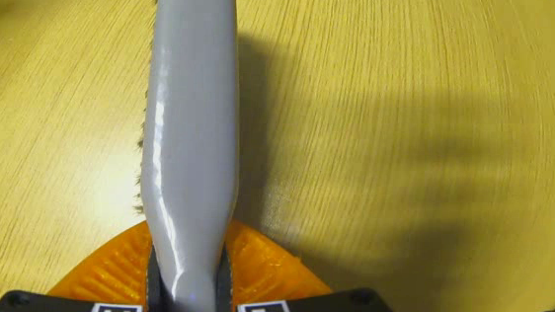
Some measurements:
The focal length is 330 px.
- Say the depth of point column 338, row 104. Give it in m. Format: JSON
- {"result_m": 0.177}
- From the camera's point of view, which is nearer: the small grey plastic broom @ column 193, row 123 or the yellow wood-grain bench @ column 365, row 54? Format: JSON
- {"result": "small grey plastic broom"}
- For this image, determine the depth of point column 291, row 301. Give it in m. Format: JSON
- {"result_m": 0.083}
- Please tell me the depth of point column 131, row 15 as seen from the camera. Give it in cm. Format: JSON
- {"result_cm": 18.8}
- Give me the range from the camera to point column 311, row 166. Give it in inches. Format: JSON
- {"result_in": 6.6}
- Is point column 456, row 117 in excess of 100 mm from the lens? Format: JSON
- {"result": true}
